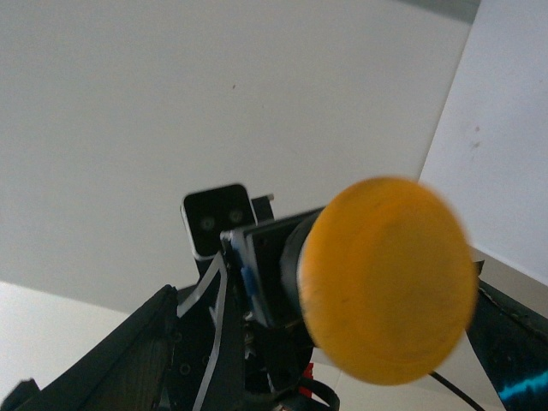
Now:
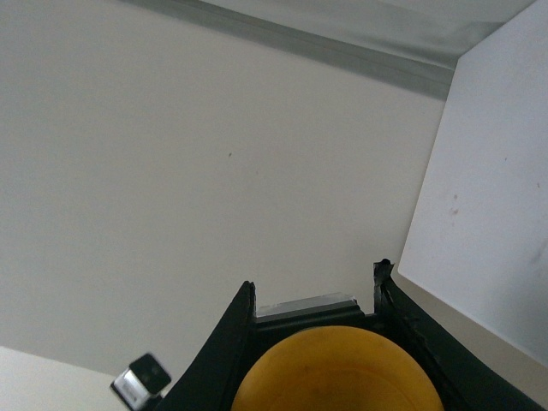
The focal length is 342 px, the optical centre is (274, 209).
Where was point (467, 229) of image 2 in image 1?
[488, 162]
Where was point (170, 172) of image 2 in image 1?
[171, 106]
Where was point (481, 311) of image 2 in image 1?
[500, 245]
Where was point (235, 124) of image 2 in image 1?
[238, 52]
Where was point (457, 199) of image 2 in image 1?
[479, 132]
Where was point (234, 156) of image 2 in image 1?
[238, 88]
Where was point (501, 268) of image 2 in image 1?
[525, 200]
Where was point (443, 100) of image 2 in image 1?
[469, 24]
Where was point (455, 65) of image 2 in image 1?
out of view
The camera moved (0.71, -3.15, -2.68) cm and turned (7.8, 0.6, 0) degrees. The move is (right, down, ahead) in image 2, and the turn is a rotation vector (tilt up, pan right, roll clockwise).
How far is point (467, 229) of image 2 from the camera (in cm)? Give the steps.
In image 1: (488, 162)
Lens distortion: small
Without the rotation = (488, 162) rotated by (-7.8, -0.6, 0) degrees = (481, 209)
Parallax in y = 209 − 229 = -20 px
Pixels from centre = 209 − 209 = 0 px
Depth = (focal length × move down − pixels from centre × move ahead) ÷ parallax = (342 × (-3.15) − 0 × (-2.68)) ÷ (-20) = (-1077.3 − 0) ÷ (-20) = -1077.3 ÷ (-20) = 53.9 cm
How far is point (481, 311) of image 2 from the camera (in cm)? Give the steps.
In image 1: (500, 245)
Lens distortion: small
Without the rotation = (500, 245) rotated by (-7.8, -0.6, 0) degrees = (500, 293)
Parallax in x = 500 − 481 = 19 px
Pixels from centre = 500 − 274 = 226 px
Depth = (focal length × move right − pixels from centre × move ahead) ÷ parallax = (342 × 0.71 − 226 × (-2.68)) ÷ 19 = (242.82 − (-605.68)) ÷ 19 = 848.5 ÷ 19 = 44.7 cm
